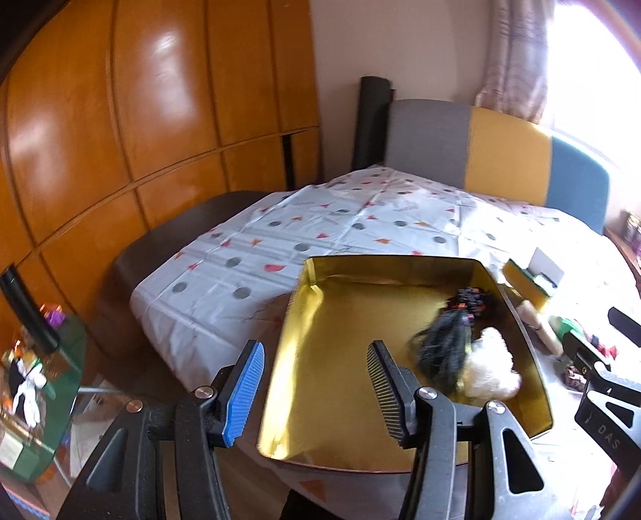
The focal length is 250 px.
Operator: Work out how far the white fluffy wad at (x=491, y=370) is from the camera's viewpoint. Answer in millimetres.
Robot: 178 millimetres
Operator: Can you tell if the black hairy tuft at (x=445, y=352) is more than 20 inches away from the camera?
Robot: no
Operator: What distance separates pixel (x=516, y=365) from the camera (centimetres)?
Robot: 20.4 centimetres
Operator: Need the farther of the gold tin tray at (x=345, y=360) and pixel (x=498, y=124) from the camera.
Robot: pixel (x=498, y=124)
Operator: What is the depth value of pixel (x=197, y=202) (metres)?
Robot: 0.834 metres
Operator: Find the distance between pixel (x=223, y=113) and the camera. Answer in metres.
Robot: 0.767 metres
